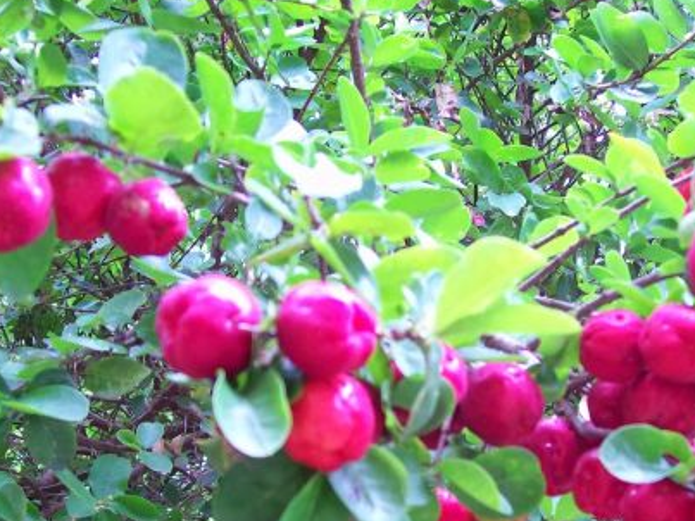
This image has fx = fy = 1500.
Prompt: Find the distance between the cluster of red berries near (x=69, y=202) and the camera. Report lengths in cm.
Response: Roughly 33.8 centimetres.

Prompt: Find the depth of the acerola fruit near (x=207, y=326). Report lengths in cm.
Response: 29.2 centimetres from the camera.

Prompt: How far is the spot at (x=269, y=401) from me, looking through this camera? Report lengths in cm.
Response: Depth: 28.5 centimetres.

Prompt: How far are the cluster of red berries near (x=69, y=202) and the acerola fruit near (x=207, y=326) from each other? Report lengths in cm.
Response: 6.7 centimetres

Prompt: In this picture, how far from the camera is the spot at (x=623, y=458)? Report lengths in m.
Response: Maybe 0.345 metres.

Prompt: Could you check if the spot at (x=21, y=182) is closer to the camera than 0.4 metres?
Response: yep

